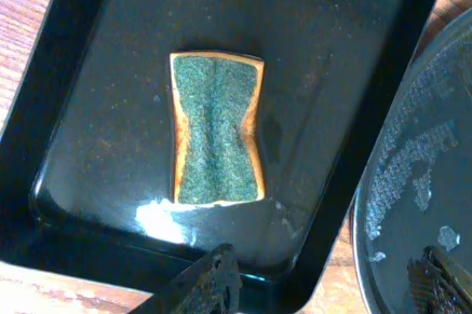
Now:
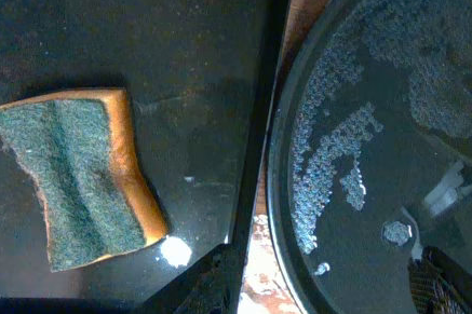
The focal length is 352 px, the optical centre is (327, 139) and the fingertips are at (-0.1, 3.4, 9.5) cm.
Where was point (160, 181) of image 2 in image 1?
[266, 149]
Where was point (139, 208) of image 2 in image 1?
[256, 166]
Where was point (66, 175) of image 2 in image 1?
[209, 124]
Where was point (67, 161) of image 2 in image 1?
[212, 112]
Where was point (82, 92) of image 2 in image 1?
[237, 56]
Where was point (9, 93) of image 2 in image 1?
[174, 43]
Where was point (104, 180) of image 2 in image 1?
[237, 135]
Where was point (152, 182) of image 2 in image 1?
[260, 148]
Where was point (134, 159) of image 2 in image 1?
[255, 123]
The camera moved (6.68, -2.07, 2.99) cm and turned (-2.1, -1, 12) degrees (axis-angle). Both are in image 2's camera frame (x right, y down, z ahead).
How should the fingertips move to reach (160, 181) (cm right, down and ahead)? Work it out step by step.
In image 1: (266, 149)
Lens distortion: small
With the camera's turn undone = (266, 149) rotated by (2.1, 1, -12) degrees = (274, 148)
Parallax in x = 274 - 160 = 114 px
Pixels from centre = 274 - 327 = -53 px
Depth = (focal length * move right - pixels from centre * move ahead) / parallax = (352 * 6.68 - (-53) * 2.99) / 114 = (2351.36 - (-158.47)) / 114 = 2509.83 / 114 = 22.0 cm
Right of the camera = (x - centre x) * depth / focal length = (160 - 327) * 22.0 / 352 = -10.4 cm
Down from the camera = (y - centre y) * depth / focal length = (181 - 139) * 22.0 / 352 = 2.6 cm
From the fingertips = (right, down, depth) - fingertips = (-10.4, 2.6, 22.0) - (-0.1, 3.4, 9.5) = (-10.3, -0.8, 12.5) cm
Would closing now pinch that exact spot? no
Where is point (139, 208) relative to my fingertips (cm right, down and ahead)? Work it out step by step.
In image 1: (256, 166)
Lens distortion: small
With the camera's turn undone = (256, 166) rotated by (2.1, 1, -12) degrees = (268, 167)
Parallax in x = 268 - 139 = 129 px
Pixels from centre = 268 - 327 = -59 px
Depth = (focal length * move right - pixels from centre * move ahead) / parallax = (352 * 6.68 - (-59) * 2.99) / 129 = (2351.36 - (-176.41)) / 129 = 2527.77 / 129 = 19.6 cm
Right of the camera = (x - centre x) * depth / focal length = (139 - 327) * 19.6 / 352 = -10.5 cm
Down from the camera = (y - centre y) * depth / focal length = (208 - 139) * 19.6 / 352 = 3.8 cm
From the fingertips = (right, down, depth) - fingertips = (-10.5, 3.8, 19.6) - (-0.1, 3.4, 9.5) = (-10.4, 0.4, 10.1) cm
Would closing now pinch that exact spot? no
